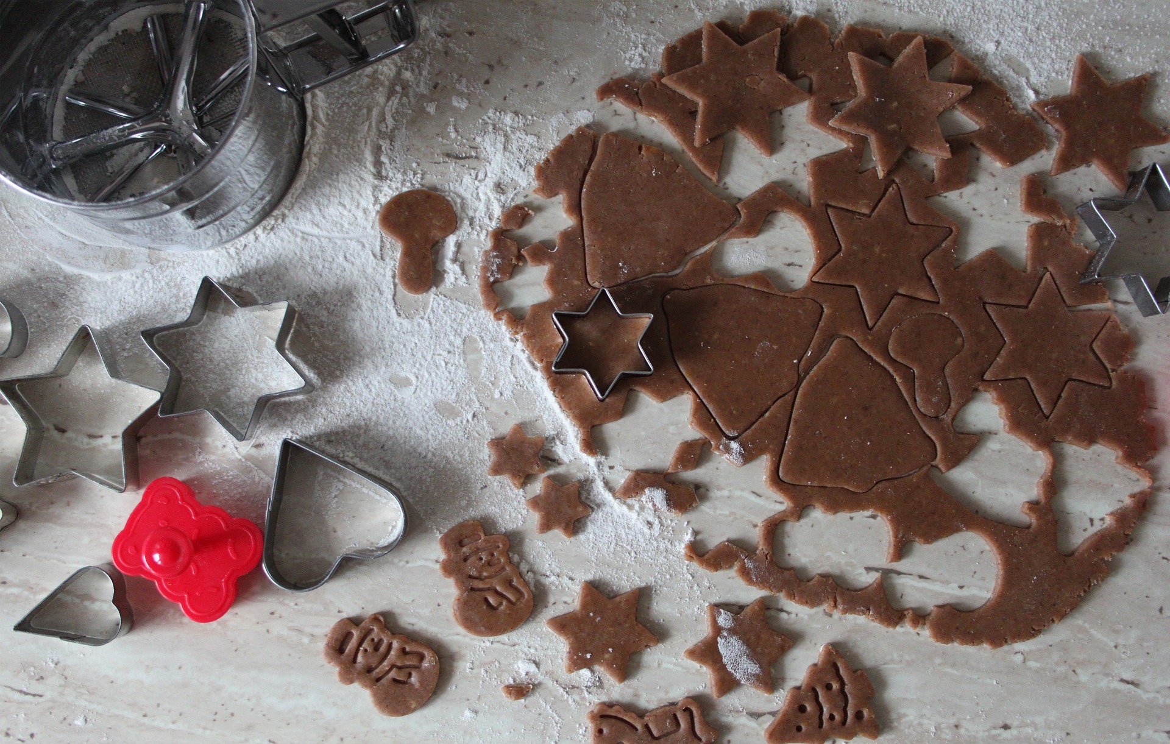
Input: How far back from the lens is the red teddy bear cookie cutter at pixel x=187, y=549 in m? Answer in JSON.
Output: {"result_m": 0.321}
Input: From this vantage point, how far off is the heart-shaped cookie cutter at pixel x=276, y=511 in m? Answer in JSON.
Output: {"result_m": 0.339}
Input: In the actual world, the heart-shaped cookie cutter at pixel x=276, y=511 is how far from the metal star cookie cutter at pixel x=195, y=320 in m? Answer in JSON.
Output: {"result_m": 0.084}
